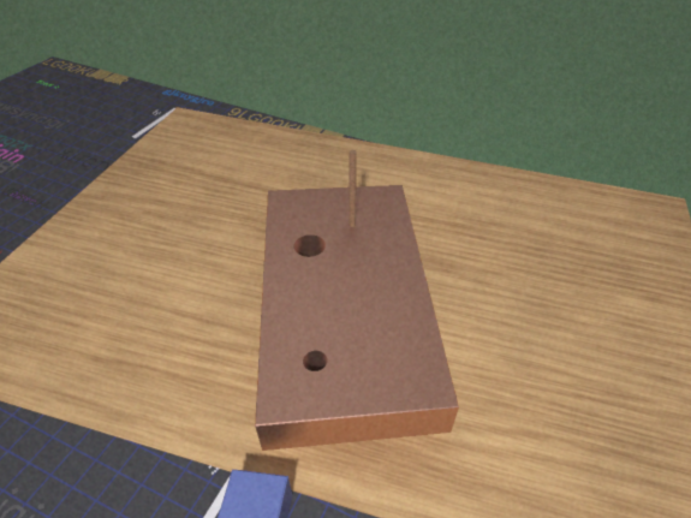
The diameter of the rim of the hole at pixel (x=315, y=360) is 0.013 metres.
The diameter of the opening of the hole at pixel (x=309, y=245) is 0.021 metres.
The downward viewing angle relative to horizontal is 46°.
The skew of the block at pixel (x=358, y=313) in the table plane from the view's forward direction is 4°.
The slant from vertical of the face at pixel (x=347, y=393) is 90°.
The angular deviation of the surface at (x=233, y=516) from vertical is 90°.
